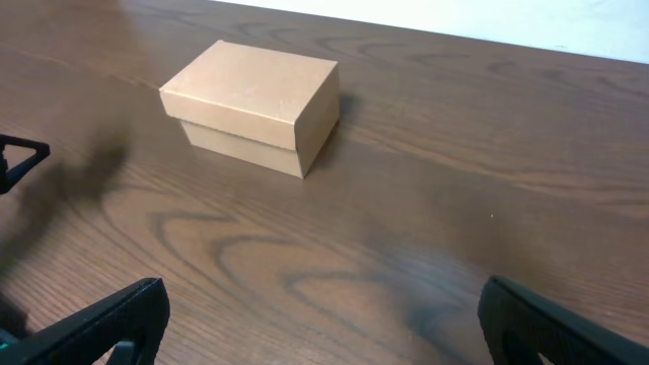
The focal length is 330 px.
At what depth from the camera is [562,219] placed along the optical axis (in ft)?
1.258

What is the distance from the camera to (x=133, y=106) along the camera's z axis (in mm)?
575

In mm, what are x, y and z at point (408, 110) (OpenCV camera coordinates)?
(138, -113, 521)

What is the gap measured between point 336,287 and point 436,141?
0.849ft

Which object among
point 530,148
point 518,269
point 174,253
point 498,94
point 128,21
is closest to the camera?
point 518,269

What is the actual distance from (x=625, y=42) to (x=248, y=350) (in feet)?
2.441

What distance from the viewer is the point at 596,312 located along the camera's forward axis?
1.049ft

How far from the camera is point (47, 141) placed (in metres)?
0.535

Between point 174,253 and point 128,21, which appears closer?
point 174,253

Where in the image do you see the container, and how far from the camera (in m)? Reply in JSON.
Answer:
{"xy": [254, 96], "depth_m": 0.400}

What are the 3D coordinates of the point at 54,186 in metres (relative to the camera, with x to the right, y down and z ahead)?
(-0.388, 0.007, 0.473)

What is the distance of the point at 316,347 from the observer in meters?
0.318

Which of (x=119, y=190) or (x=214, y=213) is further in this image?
(x=119, y=190)

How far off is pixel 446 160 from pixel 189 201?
1.159 ft

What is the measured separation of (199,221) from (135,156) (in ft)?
0.574

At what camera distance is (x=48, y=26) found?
80.1 cm

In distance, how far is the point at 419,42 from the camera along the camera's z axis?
643 millimetres

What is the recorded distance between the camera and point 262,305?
13.62 inches
